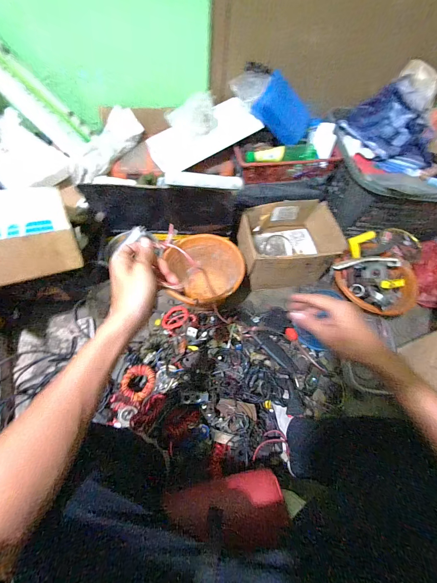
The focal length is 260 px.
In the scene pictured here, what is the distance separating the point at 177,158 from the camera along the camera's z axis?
801 mm

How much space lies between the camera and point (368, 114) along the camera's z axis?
892 mm

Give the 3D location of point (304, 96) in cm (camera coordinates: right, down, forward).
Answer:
(30.9, -69.8, 92.4)

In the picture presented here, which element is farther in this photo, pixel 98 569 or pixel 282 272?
pixel 282 272

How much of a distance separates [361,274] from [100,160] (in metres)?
0.887

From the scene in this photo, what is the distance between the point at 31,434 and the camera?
9.93 inches

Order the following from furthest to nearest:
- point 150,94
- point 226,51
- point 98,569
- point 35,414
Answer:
point 150,94
point 226,51
point 98,569
point 35,414

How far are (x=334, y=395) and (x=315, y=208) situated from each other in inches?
23.81

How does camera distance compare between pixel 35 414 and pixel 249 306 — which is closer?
pixel 35 414

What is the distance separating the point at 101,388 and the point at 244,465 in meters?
0.503

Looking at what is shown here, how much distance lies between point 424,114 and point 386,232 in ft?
1.274

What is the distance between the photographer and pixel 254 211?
2.897 ft

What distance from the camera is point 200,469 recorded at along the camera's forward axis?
62.4cm

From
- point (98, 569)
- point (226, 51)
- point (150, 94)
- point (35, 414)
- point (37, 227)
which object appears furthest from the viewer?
point (150, 94)

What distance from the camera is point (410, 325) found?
921 mm

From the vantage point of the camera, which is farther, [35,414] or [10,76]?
[10,76]

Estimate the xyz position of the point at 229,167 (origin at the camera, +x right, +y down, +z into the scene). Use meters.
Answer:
(0.038, -0.411, 0.859)

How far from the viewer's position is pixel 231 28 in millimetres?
720

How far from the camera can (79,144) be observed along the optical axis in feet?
2.635

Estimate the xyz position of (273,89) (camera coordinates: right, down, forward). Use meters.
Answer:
(0.155, -0.573, 0.731)

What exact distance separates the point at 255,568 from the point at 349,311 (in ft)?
1.484

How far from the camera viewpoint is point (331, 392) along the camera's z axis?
31.02 inches

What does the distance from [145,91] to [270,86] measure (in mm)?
420
